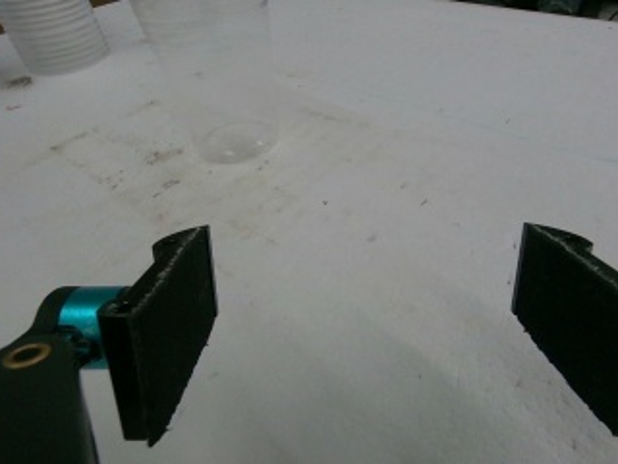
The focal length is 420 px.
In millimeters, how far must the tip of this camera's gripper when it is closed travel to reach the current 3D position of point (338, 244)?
60

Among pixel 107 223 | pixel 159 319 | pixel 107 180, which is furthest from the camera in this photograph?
pixel 107 180

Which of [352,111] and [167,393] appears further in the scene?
[352,111]

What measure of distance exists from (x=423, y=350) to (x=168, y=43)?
160mm

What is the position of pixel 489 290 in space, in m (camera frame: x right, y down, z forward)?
(0.064, 0.021, 0.147)

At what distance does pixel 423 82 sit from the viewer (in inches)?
10.73

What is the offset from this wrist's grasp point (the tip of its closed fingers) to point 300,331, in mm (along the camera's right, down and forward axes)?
(-15, 25, 31)

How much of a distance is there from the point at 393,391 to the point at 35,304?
0.455 ft

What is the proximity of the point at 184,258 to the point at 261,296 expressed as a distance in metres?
0.07

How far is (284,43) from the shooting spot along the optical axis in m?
0.35

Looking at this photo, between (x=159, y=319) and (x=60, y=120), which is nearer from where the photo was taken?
(x=159, y=319)

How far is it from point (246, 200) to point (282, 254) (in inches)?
1.67

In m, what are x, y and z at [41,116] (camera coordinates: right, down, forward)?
(-0.186, -0.080, 0.294)

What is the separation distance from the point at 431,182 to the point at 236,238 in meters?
0.09

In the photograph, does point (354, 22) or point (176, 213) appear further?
point (354, 22)

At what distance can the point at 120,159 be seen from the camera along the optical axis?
0.787 feet

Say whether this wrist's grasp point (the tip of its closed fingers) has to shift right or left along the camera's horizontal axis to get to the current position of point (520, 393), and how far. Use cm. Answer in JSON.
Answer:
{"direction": "right", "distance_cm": 5.0}

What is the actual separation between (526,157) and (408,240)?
8.5 centimetres

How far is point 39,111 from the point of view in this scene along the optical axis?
0.990 ft

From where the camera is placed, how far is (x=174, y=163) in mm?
230

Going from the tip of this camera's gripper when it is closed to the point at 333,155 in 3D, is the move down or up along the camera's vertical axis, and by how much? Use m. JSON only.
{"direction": "up", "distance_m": 0.049}

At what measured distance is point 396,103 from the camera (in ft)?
0.84

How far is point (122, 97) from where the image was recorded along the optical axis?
0.999 ft

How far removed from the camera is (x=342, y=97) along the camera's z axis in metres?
0.27

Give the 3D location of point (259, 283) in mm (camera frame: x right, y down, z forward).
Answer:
(-19, 20, 161)

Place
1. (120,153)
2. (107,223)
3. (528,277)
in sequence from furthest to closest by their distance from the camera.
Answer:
1. (120,153)
2. (107,223)
3. (528,277)

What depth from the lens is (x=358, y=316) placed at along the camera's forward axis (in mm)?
145
